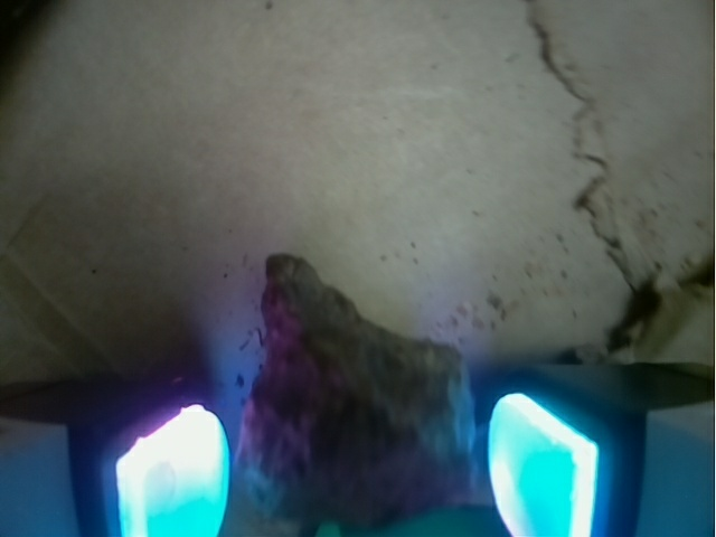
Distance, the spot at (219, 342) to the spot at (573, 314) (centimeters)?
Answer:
7.3 centimeters
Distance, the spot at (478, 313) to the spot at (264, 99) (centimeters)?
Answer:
5.6 centimeters
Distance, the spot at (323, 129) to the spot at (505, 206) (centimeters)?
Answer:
3.7 centimeters
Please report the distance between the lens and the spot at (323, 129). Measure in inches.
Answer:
2.5 inches
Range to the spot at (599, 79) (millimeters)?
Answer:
65 millimeters
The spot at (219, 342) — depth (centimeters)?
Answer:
7.0 centimeters
